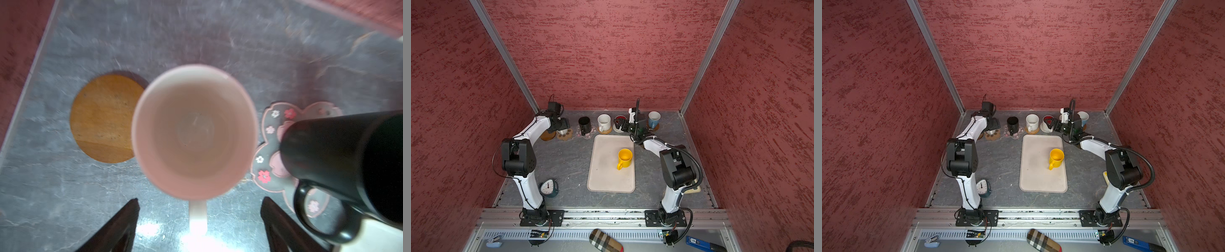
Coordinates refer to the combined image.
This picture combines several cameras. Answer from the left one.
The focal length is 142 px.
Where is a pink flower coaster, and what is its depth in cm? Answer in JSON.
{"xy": [274, 140], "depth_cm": 20.2}
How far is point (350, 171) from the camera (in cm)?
10.8
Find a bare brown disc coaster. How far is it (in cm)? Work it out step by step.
Pixel: (102, 118)
Edge pixels: (98, 160), (111, 74)
Apparent size = √((111 − 98)² + (160 − 74)²) = 87 px
Physical size ≈ 10.8 cm
Distance from the camera = focal length × physical size ÷ apparent size = 142 × 10.8 ÷ 87 = 17.6 cm
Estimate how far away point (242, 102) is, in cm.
9.6
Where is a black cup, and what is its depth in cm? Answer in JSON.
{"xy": [348, 163], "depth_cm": 10.8}
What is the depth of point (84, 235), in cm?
19.1
